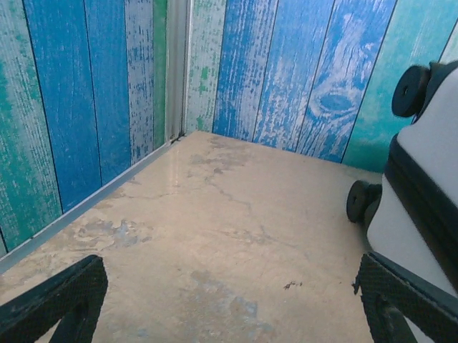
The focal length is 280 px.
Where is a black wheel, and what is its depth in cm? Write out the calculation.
Location: (409, 94)
Opposite edges: (403, 117), (417, 65)
Span in the image = √((417 − 403)² + (117 − 65)²) = 54 px
Actual span ≈ 5.6 cm
Depth = focal length × actual span / span in the image = 280 × 5.6 / 54 = 29.0 cm
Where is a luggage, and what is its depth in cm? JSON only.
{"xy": [408, 214], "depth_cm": 24.8}
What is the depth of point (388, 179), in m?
0.292
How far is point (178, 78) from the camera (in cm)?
57.9
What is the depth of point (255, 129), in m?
0.604
